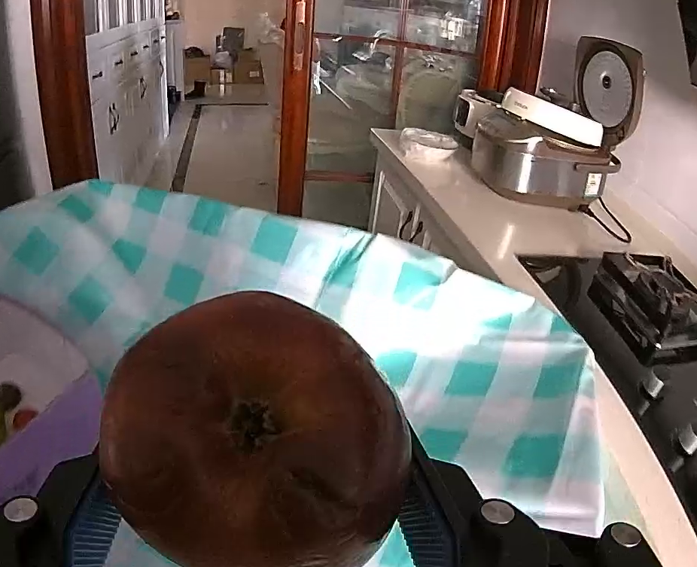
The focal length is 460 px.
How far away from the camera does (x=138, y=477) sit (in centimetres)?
6.7

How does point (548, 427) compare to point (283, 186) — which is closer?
point (548, 427)

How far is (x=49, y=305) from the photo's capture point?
0.588 meters

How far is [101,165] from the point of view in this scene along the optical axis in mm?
1636

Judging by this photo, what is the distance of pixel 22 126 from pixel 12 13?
38.1 cm

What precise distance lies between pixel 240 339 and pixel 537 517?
38.3 cm

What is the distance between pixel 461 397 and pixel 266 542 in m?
0.515

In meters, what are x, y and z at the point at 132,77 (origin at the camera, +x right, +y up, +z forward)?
(-1.115, 1.140, 2.131)

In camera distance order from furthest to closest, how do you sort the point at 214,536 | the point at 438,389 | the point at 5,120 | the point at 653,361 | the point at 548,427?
the point at 5,120, the point at 653,361, the point at 438,389, the point at 548,427, the point at 214,536

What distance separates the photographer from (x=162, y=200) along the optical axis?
0.698m

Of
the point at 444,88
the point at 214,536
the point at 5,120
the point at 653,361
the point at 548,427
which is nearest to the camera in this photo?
the point at 214,536

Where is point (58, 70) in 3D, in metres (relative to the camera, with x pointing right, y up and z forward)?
(-0.861, 0.686, 1.115)

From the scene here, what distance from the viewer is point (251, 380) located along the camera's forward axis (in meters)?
0.071

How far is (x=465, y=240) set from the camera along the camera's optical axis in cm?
86.2

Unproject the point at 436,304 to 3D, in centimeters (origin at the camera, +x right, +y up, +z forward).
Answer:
(12.0, -2.7, 61.5)

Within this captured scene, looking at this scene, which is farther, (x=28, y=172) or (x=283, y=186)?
(x=283, y=186)

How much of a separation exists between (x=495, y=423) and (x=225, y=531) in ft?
1.539

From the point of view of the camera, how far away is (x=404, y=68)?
1.490 metres

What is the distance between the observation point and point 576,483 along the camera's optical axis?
35.5 cm

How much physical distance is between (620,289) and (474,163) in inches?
20.20

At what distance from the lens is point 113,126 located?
179.1cm
